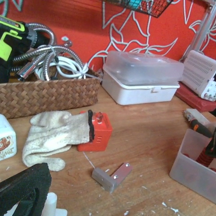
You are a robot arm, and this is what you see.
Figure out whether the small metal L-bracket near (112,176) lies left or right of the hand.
Left, that's it.
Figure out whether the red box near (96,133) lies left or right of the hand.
Left, that's it.
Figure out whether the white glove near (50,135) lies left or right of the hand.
Left, that's it.
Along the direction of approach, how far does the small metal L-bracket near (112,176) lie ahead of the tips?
163 mm ahead.
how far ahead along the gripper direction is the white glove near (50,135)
181 mm in the pointing direction.
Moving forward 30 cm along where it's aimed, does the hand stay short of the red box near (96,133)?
no
